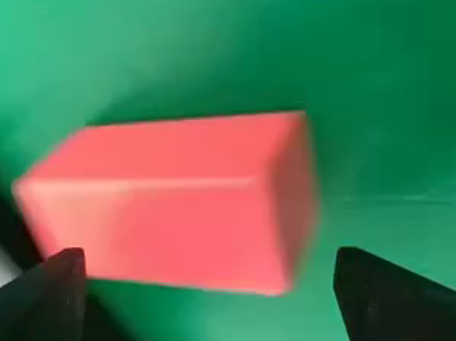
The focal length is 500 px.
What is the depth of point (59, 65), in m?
0.135
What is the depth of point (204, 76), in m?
0.120
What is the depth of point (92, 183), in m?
0.110
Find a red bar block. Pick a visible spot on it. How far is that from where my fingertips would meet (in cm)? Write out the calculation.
Where the fingertips would meet: at (208, 273), depth ≈ 11.0 cm
Red bar block: at (166, 205), depth ≈ 10.3 cm
Ahead = object depth − fingertip depth = 10.3 − 11.0 = -0.7 cm
Right of the fingertips ≈ -0.9 cm
Down from the fingertips ≈ -1.5 cm
Distance = √(ahead² + right² + down²) = √((-0.7)² + (-0.9)² + (-1.5)²) = 1.9 cm
